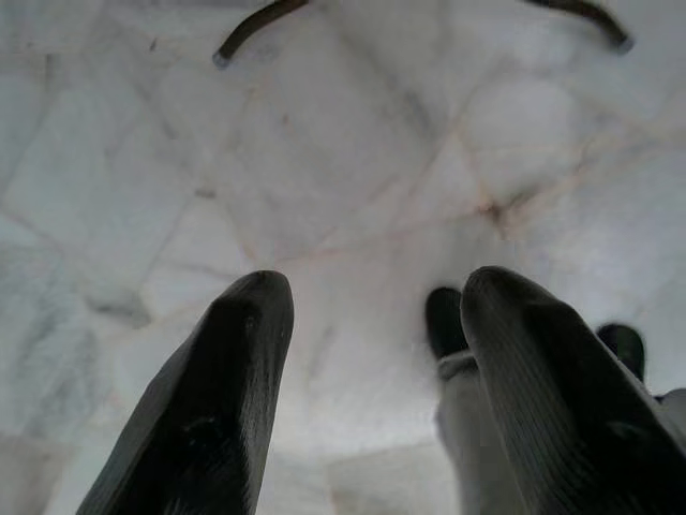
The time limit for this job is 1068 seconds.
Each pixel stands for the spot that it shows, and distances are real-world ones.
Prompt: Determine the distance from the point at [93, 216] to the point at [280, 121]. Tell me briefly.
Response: Roughly 411 mm.

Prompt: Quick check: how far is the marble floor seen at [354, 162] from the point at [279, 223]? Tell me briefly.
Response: Looks like 156 mm.

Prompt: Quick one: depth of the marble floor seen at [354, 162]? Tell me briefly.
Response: Estimated at 695 mm.

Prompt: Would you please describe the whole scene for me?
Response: The camera looks down at a pale, marble-like surface with grey and brownish veins. Two dark gripper fingers reach in from the bottom, and a person's dark footwear and greyish legwear can be seen at the lower right. Two dark, curved, rod-like pieces come in from the top edge.

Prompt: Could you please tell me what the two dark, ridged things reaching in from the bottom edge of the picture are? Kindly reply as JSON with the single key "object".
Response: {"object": "gripper fingers"}

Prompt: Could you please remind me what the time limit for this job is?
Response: 1068 seconds

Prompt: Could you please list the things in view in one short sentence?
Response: There are two gripper fingers, a pale marble floor, a person's dark footwear and grey legwear, and two curved dark rods.

